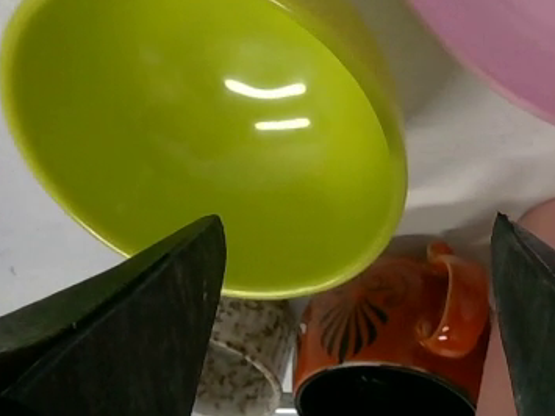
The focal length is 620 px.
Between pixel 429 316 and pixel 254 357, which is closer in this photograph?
pixel 429 316

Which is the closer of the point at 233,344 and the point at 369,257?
the point at 369,257

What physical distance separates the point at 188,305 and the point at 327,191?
0.269 ft

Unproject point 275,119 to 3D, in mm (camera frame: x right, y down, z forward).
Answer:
(0, -29, 202)

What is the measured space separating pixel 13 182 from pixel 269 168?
145mm

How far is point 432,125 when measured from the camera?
20.6cm

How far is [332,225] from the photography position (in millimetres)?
193

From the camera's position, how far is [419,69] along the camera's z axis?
0.193 m

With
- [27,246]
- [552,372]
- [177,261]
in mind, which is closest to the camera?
[552,372]

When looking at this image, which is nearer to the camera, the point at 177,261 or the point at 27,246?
the point at 177,261

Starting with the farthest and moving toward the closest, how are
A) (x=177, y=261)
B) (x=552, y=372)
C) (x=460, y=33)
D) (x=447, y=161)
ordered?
(x=447, y=161) > (x=460, y=33) > (x=177, y=261) > (x=552, y=372)

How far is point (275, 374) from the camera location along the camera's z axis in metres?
0.274

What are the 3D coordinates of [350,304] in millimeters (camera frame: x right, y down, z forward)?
(27, 35, 226)

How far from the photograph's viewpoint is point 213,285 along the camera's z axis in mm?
144

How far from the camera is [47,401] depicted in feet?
0.254

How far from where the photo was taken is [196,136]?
20.7cm

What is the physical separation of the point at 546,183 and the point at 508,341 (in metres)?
0.103

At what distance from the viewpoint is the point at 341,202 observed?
0.629 ft

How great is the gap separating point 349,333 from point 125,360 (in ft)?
0.428

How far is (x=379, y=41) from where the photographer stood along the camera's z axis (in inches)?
7.50

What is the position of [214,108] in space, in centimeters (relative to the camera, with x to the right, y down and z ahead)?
(-2.0, -3.2, 20.3)

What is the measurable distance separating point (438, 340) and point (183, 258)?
0.343 ft

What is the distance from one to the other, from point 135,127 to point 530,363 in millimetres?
140
